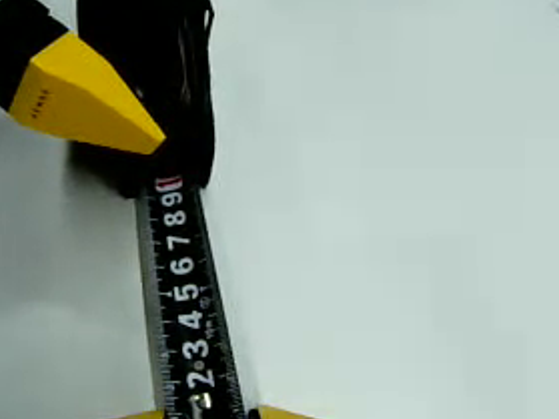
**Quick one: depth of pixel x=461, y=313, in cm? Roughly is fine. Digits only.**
15

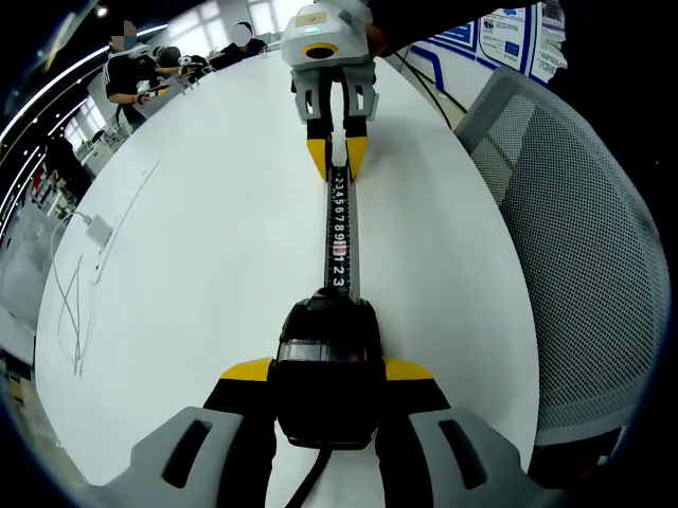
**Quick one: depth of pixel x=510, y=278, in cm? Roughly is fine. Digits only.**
17

